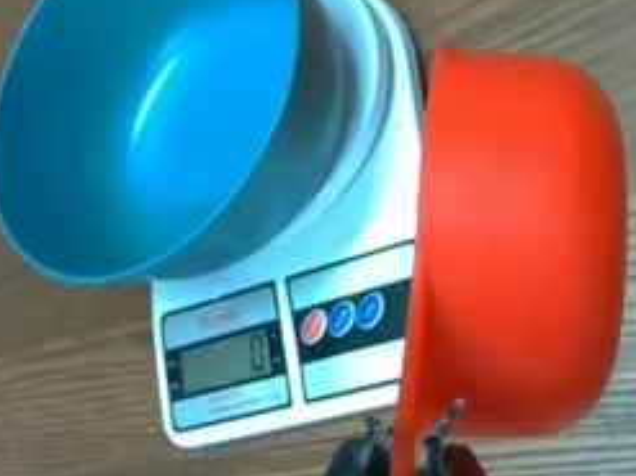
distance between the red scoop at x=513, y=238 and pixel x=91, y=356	40.0 centimetres
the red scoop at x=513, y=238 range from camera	9.9 centimetres
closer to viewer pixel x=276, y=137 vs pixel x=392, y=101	pixel x=276, y=137
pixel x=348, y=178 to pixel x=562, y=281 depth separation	26.1 centimetres
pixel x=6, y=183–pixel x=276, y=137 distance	14.2 centimetres
